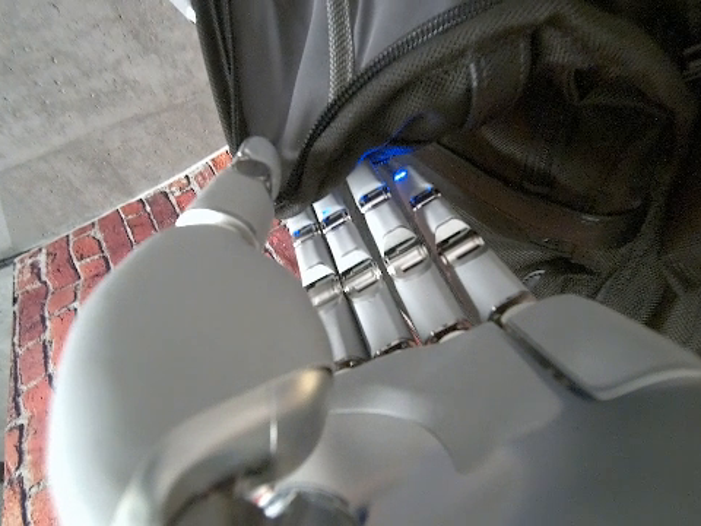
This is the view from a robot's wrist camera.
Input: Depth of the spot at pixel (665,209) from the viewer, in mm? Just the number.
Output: 158
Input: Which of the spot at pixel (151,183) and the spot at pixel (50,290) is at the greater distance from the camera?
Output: spot at pixel (151,183)
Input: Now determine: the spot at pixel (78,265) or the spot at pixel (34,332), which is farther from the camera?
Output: spot at pixel (78,265)
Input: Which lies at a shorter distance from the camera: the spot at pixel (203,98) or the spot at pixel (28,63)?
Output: spot at pixel (28,63)
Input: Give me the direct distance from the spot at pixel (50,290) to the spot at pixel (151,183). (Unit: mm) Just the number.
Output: 350
